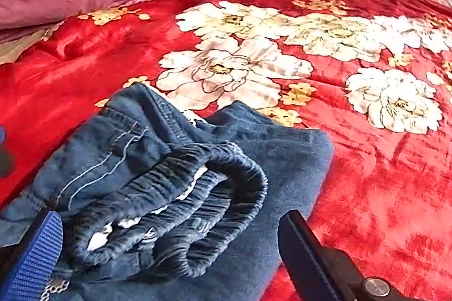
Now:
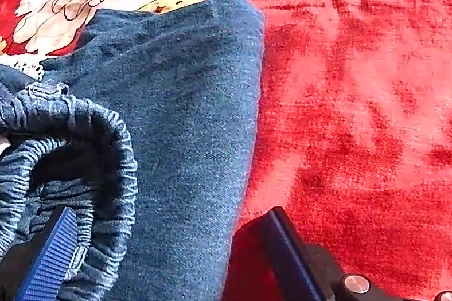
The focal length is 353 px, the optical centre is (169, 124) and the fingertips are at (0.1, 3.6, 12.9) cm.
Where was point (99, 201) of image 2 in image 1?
[226, 213]
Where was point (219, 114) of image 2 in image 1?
[298, 195]
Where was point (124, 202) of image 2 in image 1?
[246, 217]
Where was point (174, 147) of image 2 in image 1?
[270, 202]
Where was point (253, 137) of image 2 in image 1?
[309, 212]
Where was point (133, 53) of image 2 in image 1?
[256, 143]
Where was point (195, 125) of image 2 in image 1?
[284, 196]
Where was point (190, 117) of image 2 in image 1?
[282, 190]
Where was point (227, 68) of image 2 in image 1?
[308, 173]
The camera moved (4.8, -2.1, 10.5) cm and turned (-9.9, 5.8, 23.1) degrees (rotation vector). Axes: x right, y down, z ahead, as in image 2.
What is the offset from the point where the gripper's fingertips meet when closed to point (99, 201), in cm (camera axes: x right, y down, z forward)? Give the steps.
Match in image 1: (226, 213)
Lens distortion: small
Without the rotation = (226, 213) rotated by (9.9, -5.8, -23.1) degrees = (207, 130)
Parallax in x = 207 − 99 = 108 px
Pixels from centre = 207 − 169 = 38 px
Depth = (focal length × move right − pixels from centre × move ahead) / parallax = (353 × 4.8 − 38 × 10.5) / 108 = (1694.4 − 399) / 108 = 1295.4 / 108 = 12.0 cm
Right of the camera ≈ -2.5 cm
Down from the camera ≈ 2.7 cm
Offset = (right, down, depth) − fingertips = (-2.5, 2.7, 12.0) − (0.1, 3.6, 12.9) = (-2.6, -0.9, -0.9) cm
Between the fingers? maybe
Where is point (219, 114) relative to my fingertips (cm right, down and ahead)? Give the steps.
Match in image 1: (298, 195)
Lens distortion: too large to triangulate
Estimated depth ≈ 12.2 cm
Right of the camera = (x − centre x) × depth / focal length = (219 − 169) × 12.2 / 353 = 1.7 cm
Down from the camera = (y − centre y) × depth / focal length = (114 − 124) × 12.2 / 353 = -0.3 cm
Offset = (right, down, depth) − fingertips = (1.7, -0.3, 12.2) − (0.1, 3.6, 12.9) = (1.6, -3.9, -0.7) cm
Between the fingers? no
